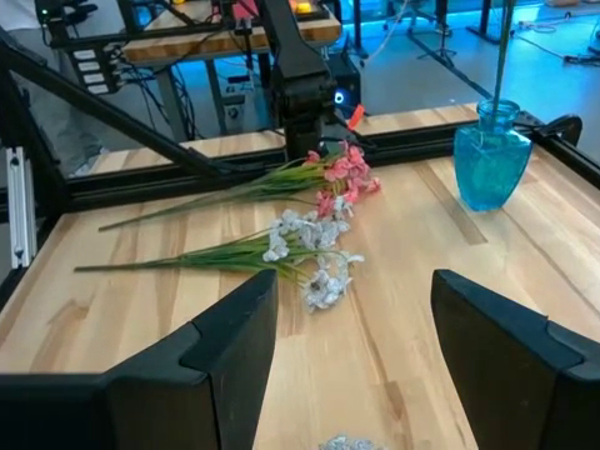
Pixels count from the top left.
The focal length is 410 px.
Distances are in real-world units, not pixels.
Prompt: Give an estimate of the distance between pixel column 65, row 303 and pixel column 91, row 48. No need to be exact.
Response: They're about 55 inches apart.

Prompt: pixel column 256, row 306 or pixel column 575, row 173 nearer to camera
Response: Pixel column 256, row 306 is nearer.

Prompt: For pixel column 121, row 205 and pixel column 65, row 303, which is farther from the camera?
Response: The more distant is pixel column 121, row 205.

Prompt: What depth does the camera see pixel column 296, row 305 at? No need to be exact.
Response: Roughly 16 inches from the viewpoint.

Prompt: camera to pixel column 91, row 48 distance pls
No need to be exact.
Response: 60 inches.

